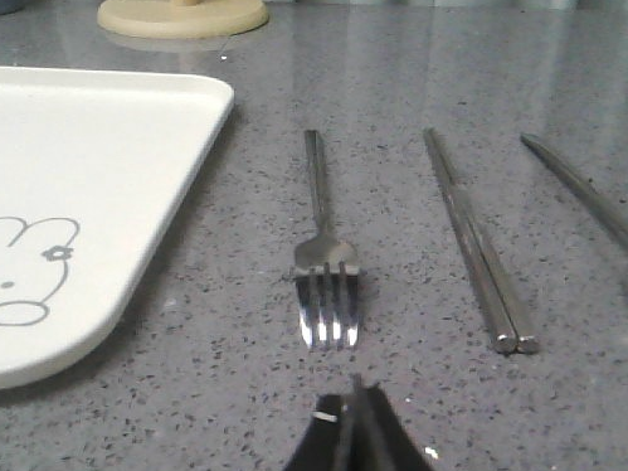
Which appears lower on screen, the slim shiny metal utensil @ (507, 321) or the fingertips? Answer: The fingertips are lower in the photo.
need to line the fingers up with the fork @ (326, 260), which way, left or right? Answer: Left for the fork @ (326, 260).
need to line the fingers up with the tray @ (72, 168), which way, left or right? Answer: Left for the tray @ (72, 168).
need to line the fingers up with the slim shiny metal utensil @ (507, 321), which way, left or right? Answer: Right for the slim shiny metal utensil @ (507, 321).
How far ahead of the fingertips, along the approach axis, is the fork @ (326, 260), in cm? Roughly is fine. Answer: I'd say 12 centimeters.
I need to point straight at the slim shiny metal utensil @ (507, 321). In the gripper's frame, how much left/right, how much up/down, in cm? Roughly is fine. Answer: The gripper should go 5 centimeters to the right and 2 centimeters down.
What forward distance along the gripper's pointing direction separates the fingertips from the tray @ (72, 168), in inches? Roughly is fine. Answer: Roughly 8 inches ahead of the tips.
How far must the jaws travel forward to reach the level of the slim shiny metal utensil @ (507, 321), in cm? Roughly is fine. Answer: Roughly 10 centimeters ahead of the tips.
